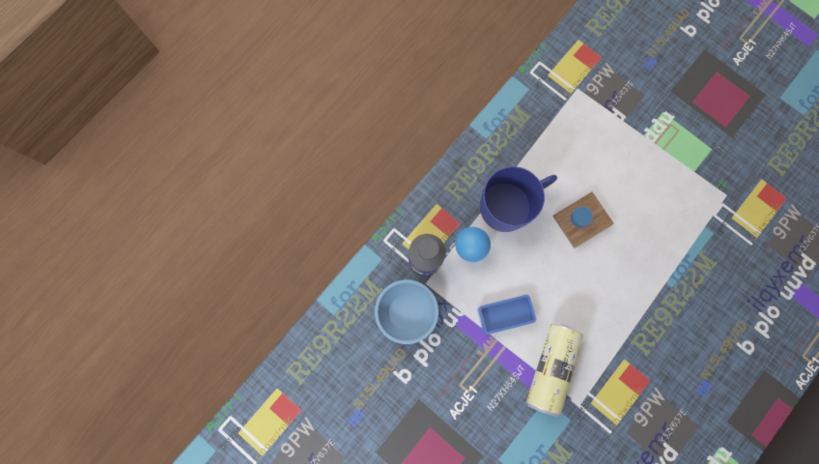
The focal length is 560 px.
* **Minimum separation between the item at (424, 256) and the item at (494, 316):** 88 mm
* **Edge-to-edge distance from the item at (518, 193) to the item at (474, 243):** 15 mm
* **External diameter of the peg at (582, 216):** 32 mm
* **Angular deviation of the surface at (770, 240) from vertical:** 90 degrees
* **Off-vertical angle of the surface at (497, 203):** 90 degrees
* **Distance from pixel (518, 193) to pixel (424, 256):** 230 mm
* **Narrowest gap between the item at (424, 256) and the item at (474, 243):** 21 mm
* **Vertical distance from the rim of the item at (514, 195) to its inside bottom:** 77 mm
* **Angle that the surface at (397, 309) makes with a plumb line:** 90 degrees
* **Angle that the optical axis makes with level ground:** 80 degrees
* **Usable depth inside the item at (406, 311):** 32 mm
